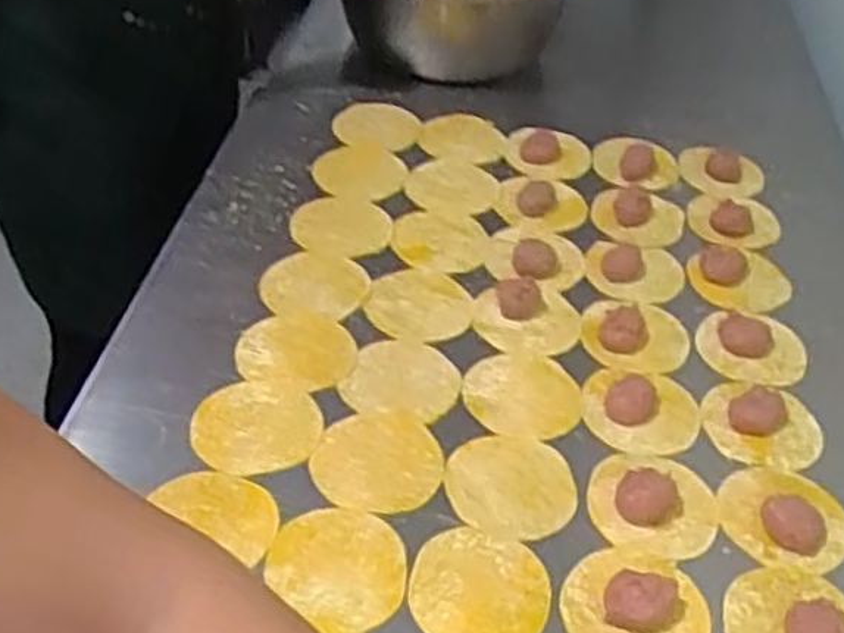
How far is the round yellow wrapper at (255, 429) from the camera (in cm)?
63.3
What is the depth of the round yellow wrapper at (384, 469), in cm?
62.0
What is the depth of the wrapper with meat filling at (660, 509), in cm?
60.5
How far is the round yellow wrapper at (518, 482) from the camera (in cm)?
61.3
